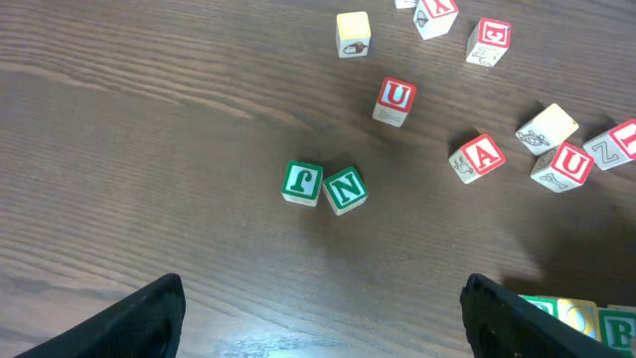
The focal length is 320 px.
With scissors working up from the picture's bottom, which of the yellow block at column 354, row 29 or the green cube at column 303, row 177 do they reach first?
The green cube.
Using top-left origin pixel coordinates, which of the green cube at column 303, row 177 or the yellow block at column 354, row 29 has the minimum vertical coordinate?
The yellow block.
